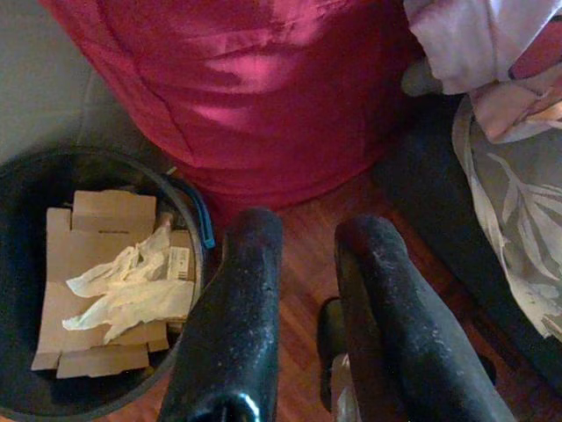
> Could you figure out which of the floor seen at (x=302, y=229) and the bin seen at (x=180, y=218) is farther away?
The floor
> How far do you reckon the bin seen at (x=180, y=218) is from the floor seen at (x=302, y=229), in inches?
About 9.9 inches
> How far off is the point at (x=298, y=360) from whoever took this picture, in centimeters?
About 61.5 centimeters
